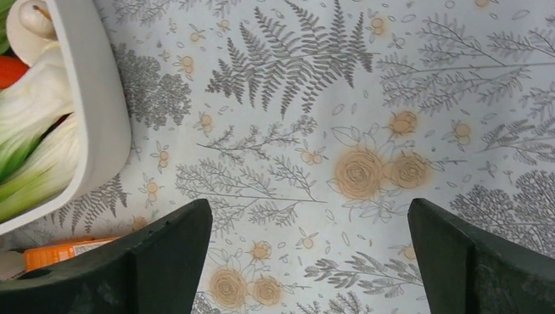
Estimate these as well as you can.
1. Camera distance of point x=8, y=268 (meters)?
approx. 0.410 meters
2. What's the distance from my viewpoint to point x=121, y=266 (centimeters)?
approx. 8.6 centimeters
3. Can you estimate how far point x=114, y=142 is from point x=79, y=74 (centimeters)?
approx. 6.6 centimeters
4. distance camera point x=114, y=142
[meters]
approx. 0.351 meters
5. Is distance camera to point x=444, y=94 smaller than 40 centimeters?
yes
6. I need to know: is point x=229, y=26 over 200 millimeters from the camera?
yes
